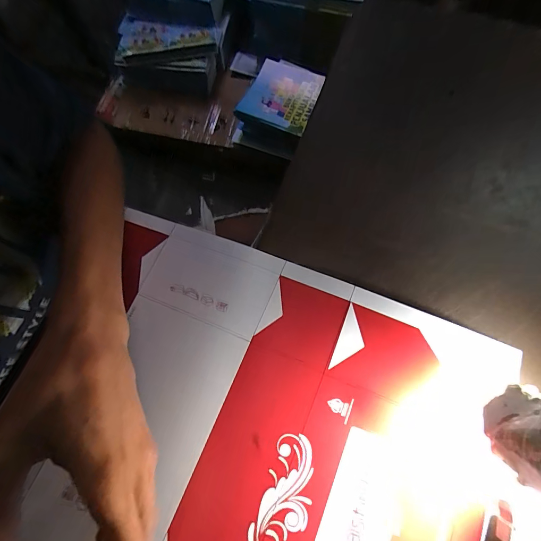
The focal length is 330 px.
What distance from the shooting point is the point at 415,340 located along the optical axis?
0.915 feet

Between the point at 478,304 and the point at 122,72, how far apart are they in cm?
132.3

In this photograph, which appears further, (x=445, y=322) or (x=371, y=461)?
(x=445, y=322)

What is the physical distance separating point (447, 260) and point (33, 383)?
320mm

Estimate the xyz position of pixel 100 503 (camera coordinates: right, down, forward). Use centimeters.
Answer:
(-8.3, 11.4, 16.4)

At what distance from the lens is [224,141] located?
115.0 cm

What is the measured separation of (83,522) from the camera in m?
0.25

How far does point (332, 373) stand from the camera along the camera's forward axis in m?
0.27

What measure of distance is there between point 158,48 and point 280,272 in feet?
3.90

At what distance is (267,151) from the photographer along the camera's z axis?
3.550 ft

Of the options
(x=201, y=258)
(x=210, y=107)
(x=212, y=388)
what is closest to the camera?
(x=212, y=388)

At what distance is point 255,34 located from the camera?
1118 millimetres

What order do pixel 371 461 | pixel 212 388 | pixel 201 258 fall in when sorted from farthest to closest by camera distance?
1. pixel 201 258
2. pixel 212 388
3. pixel 371 461

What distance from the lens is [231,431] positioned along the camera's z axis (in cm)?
26.2

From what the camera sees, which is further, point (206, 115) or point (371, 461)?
point (206, 115)

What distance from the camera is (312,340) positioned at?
0.28 meters

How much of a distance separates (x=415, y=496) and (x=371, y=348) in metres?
0.11

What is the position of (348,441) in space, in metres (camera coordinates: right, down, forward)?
(0.059, 0.130, 0.253)

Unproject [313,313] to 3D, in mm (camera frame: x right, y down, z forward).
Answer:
(37, 37, 288)

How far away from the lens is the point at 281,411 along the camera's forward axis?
0.26m

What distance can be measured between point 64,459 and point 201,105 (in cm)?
118.8

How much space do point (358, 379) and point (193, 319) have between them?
0.15 metres
